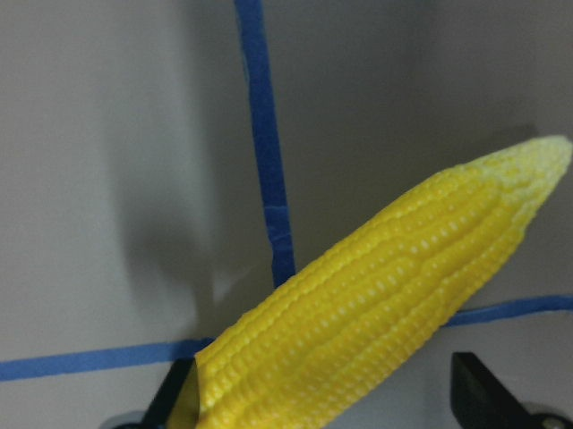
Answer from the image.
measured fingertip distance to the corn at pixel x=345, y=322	0.031 metres.
